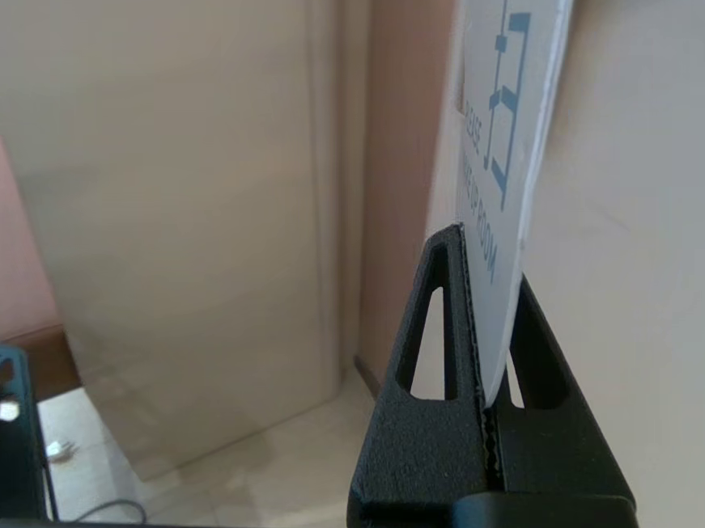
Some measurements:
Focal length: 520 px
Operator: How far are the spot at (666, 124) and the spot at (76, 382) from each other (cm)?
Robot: 84 centimeters
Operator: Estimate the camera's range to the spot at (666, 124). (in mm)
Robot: 240 millimeters
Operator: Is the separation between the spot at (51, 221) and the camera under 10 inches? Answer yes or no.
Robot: no
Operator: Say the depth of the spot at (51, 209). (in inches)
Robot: 25 inches
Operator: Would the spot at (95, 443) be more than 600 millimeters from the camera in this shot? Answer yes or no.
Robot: yes
